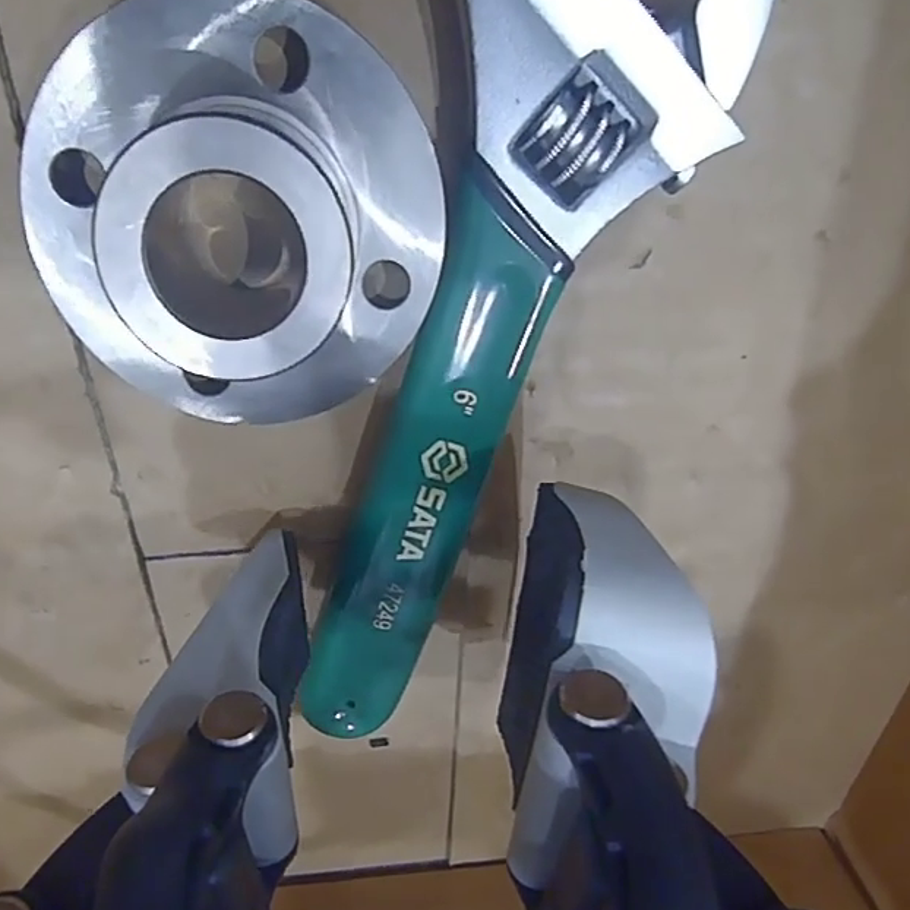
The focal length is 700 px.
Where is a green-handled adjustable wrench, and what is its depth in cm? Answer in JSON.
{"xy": [600, 100], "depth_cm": 8.1}
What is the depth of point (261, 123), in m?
0.079
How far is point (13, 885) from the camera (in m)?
0.179
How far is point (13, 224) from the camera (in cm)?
9.3
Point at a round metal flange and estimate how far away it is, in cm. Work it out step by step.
Location: (230, 180)
Edge pixels: (57, 304), (408, 96)
Apparent size = √((408 - 57)² + (304 - 96)²) = 408 px
True size ≈ 5.2 cm
Depth = focal length × true size / apparent size = 700 × 5.2 / 408 = 8.9 cm
